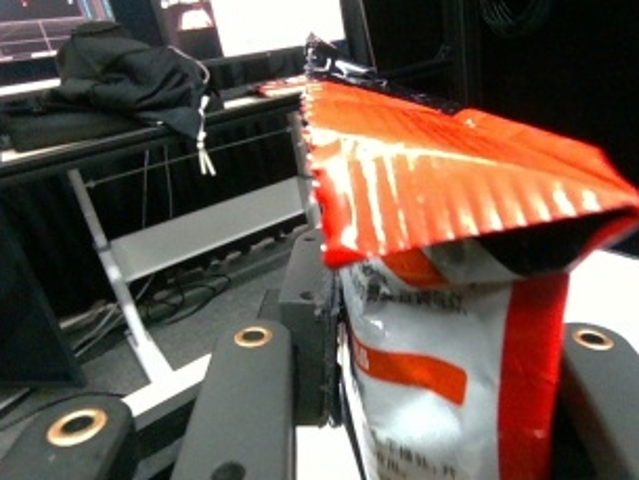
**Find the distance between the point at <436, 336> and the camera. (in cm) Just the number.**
6.1

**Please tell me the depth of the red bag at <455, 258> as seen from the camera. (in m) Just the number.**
0.055

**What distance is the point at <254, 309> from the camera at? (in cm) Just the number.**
169.3

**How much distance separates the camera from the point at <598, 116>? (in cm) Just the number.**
110.6

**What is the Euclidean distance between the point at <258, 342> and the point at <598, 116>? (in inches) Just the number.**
51.4

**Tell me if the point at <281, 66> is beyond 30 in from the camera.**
yep

